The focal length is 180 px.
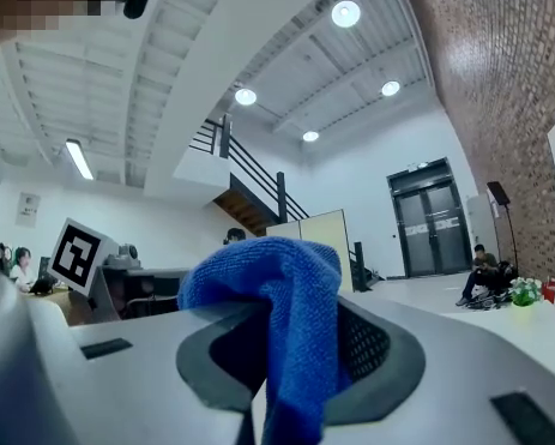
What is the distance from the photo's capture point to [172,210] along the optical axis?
157.35 inches

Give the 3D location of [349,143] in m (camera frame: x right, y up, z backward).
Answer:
(2.645, 2.953, -5.996)

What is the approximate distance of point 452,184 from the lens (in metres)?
3.62

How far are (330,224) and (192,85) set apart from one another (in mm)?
2587

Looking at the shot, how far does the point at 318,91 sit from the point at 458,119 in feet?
13.82

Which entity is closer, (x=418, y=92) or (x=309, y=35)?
(x=309, y=35)

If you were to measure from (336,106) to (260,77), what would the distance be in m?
2.91

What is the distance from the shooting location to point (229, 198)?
14.355 feet

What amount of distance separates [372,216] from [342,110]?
4080 mm

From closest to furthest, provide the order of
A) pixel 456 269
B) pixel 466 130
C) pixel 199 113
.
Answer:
1. pixel 199 113
2. pixel 466 130
3. pixel 456 269

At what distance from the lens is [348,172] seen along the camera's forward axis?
603.3 cm

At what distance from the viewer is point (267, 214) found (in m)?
4.40

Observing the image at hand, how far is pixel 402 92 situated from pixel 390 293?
6.41 metres

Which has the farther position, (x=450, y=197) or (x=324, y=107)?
(x=324, y=107)

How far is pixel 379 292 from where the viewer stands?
389.7cm

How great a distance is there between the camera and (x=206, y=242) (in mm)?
4442

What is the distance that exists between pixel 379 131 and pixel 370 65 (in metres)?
2.26

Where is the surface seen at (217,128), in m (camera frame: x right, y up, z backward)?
(-1.421, 2.095, -3.783)

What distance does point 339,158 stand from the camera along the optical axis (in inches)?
247.82

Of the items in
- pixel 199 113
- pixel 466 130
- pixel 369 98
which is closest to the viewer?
pixel 199 113

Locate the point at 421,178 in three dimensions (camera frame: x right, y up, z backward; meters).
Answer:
(4.288, 1.273, -4.297)

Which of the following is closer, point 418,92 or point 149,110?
point 149,110

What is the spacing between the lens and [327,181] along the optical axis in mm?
6656
